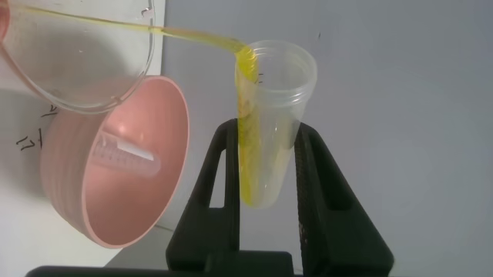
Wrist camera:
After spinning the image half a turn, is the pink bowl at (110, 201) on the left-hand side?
no

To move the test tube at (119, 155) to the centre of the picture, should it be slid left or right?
right

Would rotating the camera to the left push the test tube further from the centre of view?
no

